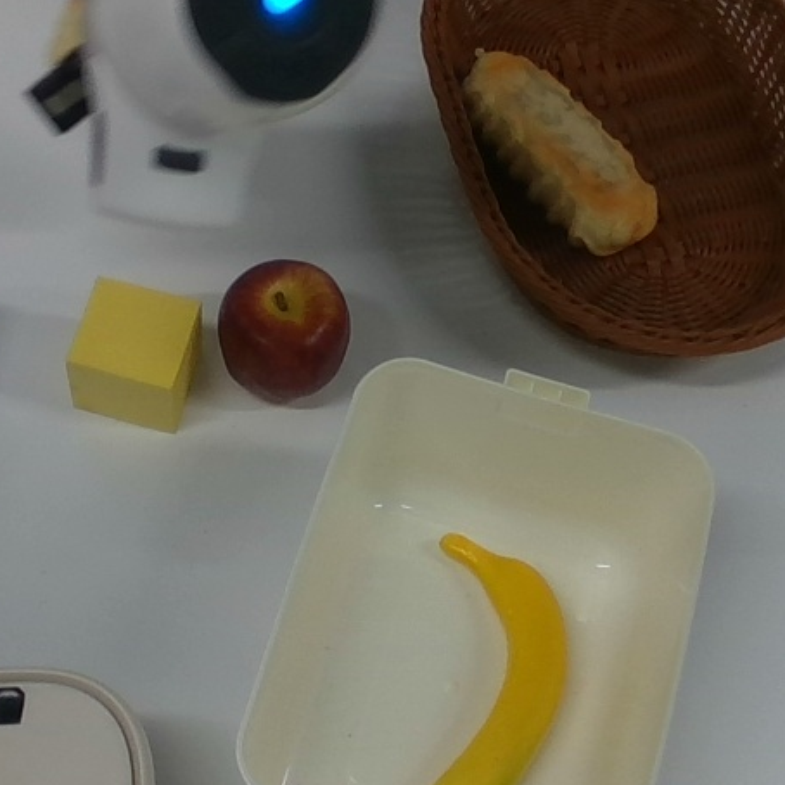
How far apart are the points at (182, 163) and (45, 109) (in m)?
0.13
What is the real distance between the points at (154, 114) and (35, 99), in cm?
14.3
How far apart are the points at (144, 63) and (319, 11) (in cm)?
6.9
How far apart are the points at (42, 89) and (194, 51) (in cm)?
26.1
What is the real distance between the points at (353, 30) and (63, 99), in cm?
26.7
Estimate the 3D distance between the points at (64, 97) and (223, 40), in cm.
26.0
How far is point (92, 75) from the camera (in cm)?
63.4
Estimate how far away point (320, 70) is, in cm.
52.4
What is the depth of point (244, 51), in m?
0.51
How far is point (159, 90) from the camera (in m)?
0.55
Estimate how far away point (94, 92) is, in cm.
64.1
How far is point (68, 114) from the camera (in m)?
0.76
